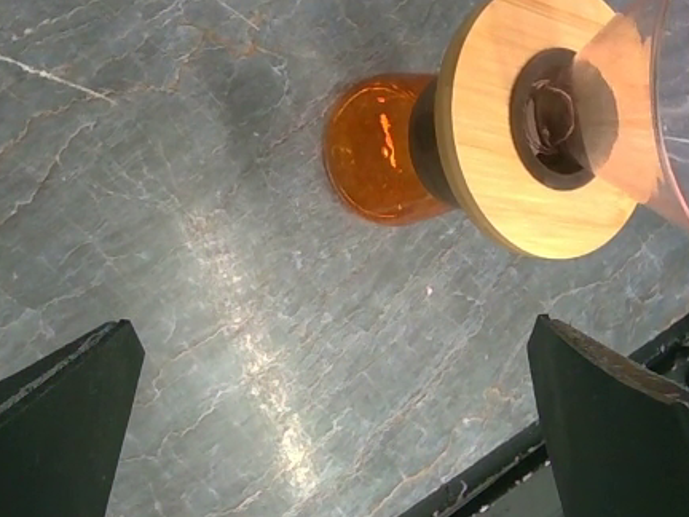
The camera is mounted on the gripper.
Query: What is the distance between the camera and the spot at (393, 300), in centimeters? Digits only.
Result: 42.7
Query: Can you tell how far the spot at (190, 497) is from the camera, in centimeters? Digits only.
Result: 37.1
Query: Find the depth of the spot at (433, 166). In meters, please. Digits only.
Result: 0.316
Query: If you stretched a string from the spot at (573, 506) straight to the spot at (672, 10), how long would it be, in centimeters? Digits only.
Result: 18.6
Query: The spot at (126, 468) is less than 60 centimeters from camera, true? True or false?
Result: True.
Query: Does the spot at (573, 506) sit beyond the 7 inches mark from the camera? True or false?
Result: False.
